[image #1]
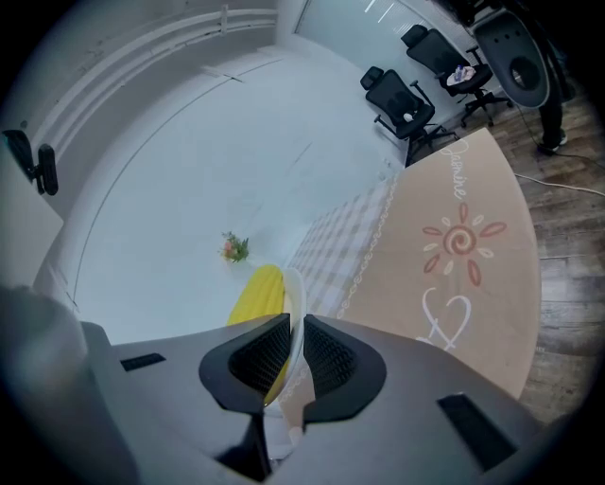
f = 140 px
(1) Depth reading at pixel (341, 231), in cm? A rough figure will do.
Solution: 41cm
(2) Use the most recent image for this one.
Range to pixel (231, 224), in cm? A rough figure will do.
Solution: 86cm
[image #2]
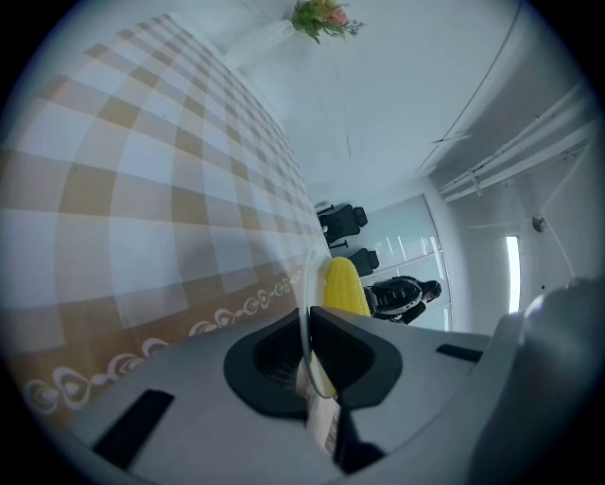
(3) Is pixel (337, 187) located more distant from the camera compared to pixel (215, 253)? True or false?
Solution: true
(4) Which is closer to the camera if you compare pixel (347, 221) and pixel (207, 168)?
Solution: pixel (207, 168)
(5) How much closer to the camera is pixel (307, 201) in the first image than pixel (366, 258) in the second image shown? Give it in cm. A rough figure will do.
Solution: 132cm
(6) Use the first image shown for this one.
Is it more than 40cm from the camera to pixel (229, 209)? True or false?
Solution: true
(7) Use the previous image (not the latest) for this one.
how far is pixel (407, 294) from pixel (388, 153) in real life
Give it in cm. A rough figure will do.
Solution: 181cm
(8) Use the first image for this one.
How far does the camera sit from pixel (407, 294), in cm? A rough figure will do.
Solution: 14cm
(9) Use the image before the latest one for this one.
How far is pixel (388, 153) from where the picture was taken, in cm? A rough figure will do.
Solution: 132cm
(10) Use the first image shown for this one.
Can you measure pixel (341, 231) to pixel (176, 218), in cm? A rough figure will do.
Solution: 104cm
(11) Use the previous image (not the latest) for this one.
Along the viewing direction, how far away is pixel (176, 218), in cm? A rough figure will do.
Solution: 78cm
